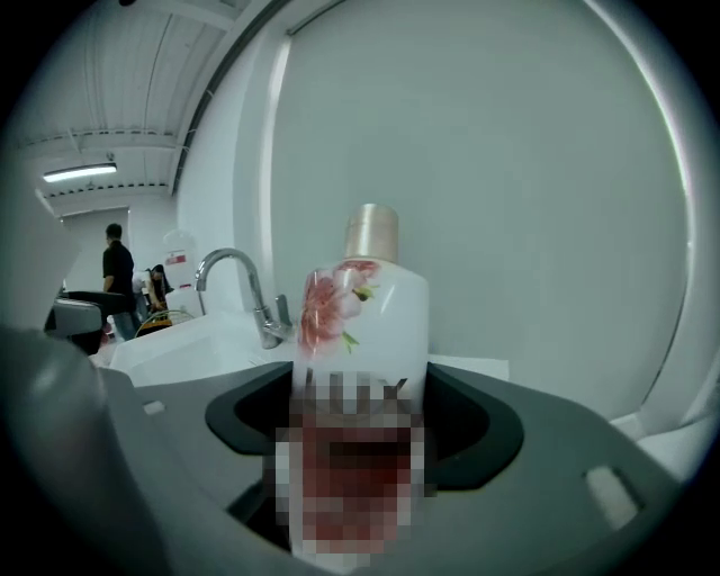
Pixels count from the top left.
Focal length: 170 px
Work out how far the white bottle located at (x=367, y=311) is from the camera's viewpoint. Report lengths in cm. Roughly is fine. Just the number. 7
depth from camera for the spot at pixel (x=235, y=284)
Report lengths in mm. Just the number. 566
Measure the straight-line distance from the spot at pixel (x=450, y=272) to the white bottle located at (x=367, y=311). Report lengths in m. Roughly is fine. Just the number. 0.35
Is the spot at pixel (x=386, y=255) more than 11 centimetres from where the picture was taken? no
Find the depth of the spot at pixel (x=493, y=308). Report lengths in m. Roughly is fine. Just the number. 0.31
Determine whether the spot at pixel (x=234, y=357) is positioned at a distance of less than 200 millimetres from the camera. no
